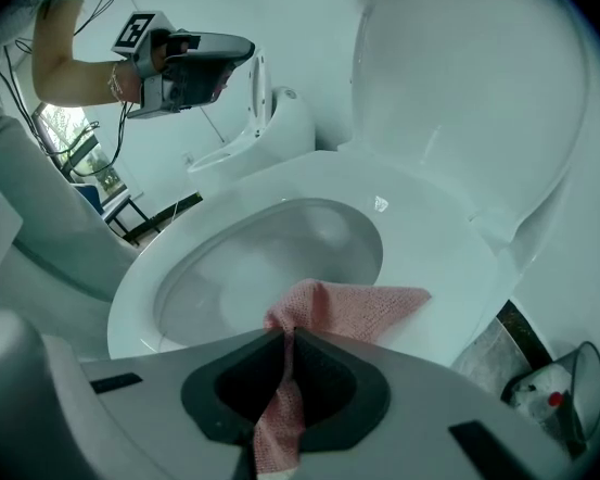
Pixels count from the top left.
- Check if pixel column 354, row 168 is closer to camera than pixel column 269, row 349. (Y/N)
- N
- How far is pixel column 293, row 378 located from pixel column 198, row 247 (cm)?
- About 23.2 centimetres
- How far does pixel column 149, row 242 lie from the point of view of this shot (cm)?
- About 111.0 centimetres
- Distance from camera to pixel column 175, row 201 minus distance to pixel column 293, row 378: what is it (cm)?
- About 119.6 centimetres
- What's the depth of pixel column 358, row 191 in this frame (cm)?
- About 24.2 centimetres
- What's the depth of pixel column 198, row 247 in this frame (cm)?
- About 23.6 centimetres
